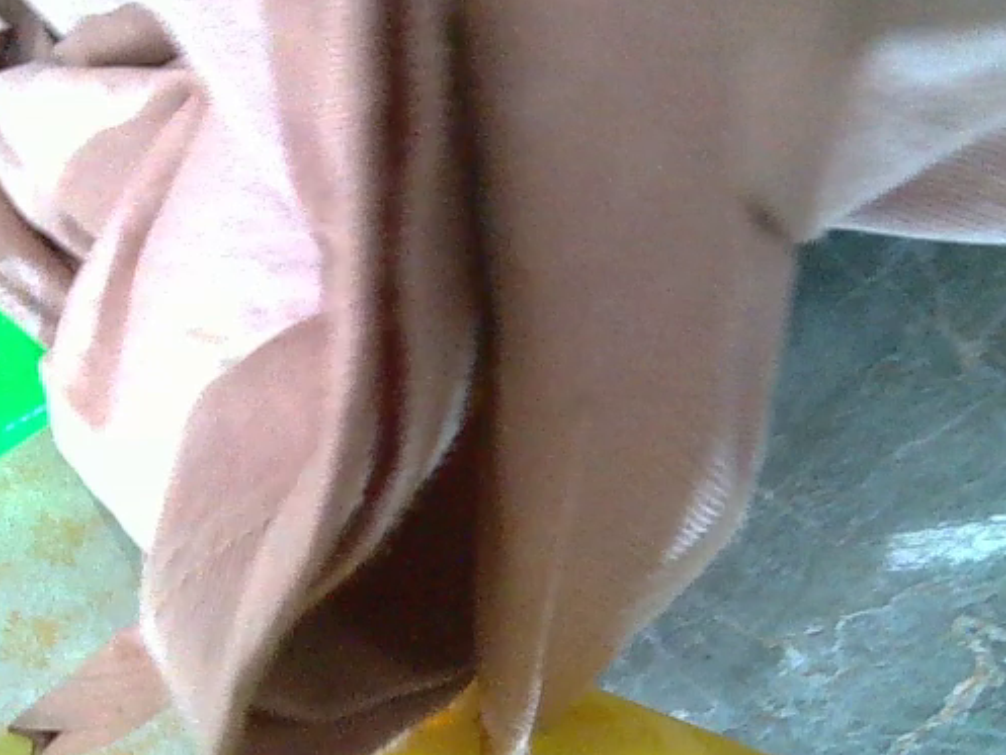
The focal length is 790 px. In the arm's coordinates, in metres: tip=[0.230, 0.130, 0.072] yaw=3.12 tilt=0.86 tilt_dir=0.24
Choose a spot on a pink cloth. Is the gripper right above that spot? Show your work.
Pink cloth: pixel (395, 235)
Where the gripper would land: (780, 485)
Gap right in the image ≈ -0.022 m
Gap up in the image ≈ 0.051 m
Image right, in the arm's axes = (cos(yaw), sin(yaw)) = (cos(3.12), sin(3.12)) = (-1.000, 0.022)
Image up, in the arm's axes = (-sin(yaw), cos(yaw)) = (-0.022, -1.000)
Move = gap right · image right + gap up · image up = -0.022 · (-1.000, 0.022) + 0.051 · (-0.022, -1.000) = (0.021, -0.051) m
New position = tip + move = (0.230, 0.130) + (0.021, -0.051) = (0.251, 0.079) m
Length of the move = √(0.021² + (-0.051)²) = 0.055 m
Lined up (within 0.02 m)? 0.055 ≥ 0.02, so no
